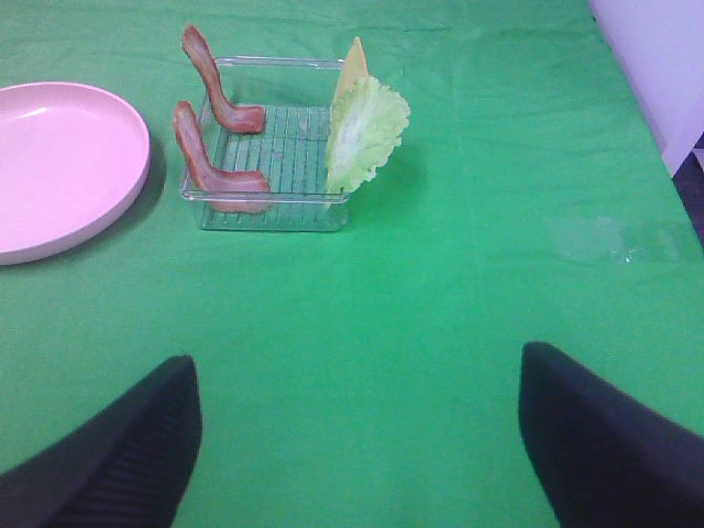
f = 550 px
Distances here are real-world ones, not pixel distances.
Input: Judging from the image, how far is the point at <37, 398> from the point at <122, 30>?
Output: ~43.4 centimeters
Input: Tell me the distance from the camera to the point at <374, 332>.
Output: ~39.7 centimeters
Input: Tell me if the point at <122, 30> is farther away than the point at <37, 398>. (Y/N)
Output: Y
Input: What's the depth of the point at <646, 57> in this frame?
Output: ~60.4 centimeters
Input: Which is nearer to us in this shot, the point at <677, 414> or the point at <575, 119>?
Output: the point at <677, 414>
Input: What's the distance from my viewpoint to the point at <462, 120>?
Output: ~55.4 centimeters
